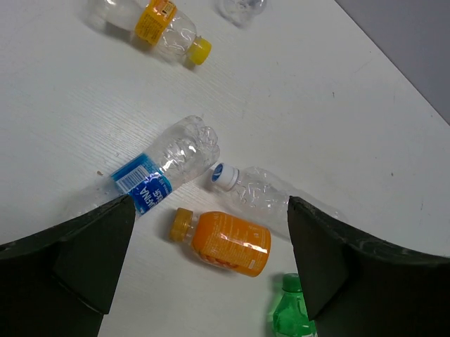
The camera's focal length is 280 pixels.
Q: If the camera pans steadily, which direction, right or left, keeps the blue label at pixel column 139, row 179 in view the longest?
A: left
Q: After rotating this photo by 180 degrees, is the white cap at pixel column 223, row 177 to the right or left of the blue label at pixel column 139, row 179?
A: left
